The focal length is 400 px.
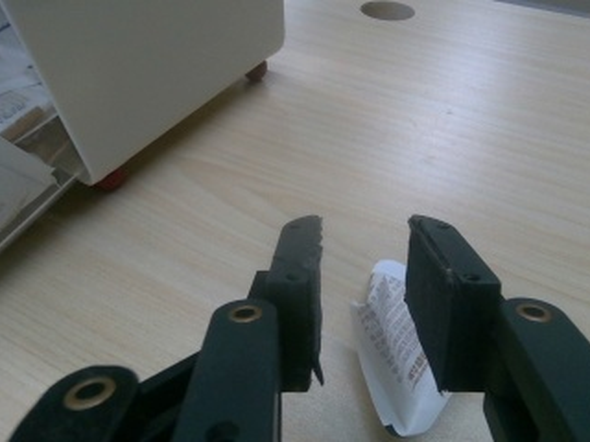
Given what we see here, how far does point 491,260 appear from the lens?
164mm

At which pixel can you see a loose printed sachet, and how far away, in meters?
(389, 354), 0.104 meters

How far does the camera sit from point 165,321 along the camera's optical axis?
0.493 ft

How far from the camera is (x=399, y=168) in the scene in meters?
0.205

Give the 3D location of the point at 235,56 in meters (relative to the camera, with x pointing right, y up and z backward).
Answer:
(-0.032, 0.090, -0.221)

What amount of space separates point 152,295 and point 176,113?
0.299 feet

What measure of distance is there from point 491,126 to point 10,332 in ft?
0.822

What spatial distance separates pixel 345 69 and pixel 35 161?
198 mm

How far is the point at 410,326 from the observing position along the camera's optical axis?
0.353ft

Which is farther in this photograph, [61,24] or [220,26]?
[220,26]

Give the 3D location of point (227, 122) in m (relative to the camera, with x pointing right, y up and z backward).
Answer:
(-0.038, 0.057, -0.234)

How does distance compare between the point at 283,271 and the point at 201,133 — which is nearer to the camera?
the point at 283,271

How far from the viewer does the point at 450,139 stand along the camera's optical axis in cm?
22.1

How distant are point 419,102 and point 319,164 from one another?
0.089 meters

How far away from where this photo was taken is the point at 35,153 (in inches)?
6.00

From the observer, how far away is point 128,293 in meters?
0.159

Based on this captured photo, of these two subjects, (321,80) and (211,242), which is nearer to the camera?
(211,242)

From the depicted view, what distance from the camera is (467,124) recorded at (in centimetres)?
23.0
